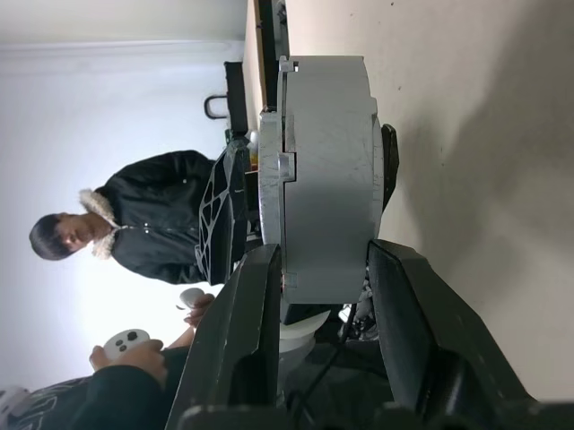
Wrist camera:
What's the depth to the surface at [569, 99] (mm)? Roughly 115 millimeters
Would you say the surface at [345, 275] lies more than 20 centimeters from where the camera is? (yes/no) No
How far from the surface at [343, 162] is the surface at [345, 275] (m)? Roughly 0.034 meters
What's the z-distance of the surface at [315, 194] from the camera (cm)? Roughly 9.5 centimeters
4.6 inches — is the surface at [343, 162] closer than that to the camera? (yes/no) Yes
